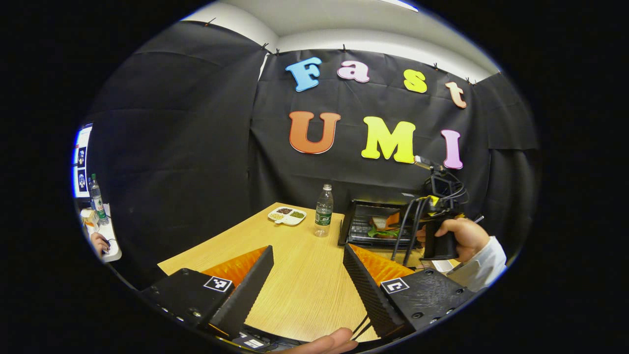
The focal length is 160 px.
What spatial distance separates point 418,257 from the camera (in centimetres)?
37.5

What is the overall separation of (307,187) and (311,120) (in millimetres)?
437

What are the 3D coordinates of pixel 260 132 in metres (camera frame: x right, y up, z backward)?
(-0.286, 0.329, -0.854)

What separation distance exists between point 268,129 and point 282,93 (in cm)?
28.8

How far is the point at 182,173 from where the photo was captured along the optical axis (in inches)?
21.13

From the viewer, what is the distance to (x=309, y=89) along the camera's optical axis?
812mm

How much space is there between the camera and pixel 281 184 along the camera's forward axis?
907mm

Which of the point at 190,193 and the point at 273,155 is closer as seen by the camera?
the point at 190,193

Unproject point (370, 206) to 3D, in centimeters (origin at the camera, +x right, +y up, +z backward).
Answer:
(17.4, -7.7, -42.2)

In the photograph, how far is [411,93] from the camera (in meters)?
0.69

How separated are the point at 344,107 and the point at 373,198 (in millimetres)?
635

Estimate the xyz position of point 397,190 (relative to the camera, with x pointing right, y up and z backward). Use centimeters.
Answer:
(48.4, -4.7, -77.3)

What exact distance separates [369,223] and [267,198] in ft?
2.10

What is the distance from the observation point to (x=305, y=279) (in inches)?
12.41

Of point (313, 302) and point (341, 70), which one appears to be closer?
point (313, 302)

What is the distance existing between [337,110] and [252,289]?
0.93 metres

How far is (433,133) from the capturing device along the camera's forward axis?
70.3cm

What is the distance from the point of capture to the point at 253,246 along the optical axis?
426 millimetres

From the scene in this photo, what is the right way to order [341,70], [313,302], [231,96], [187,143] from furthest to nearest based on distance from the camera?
[341,70]
[231,96]
[187,143]
[313,302]

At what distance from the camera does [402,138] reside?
2.470ft

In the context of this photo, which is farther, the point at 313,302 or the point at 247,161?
the point at 247,161

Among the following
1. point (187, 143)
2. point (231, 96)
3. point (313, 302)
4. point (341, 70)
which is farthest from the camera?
point (341, 70)

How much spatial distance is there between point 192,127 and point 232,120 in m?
0.24
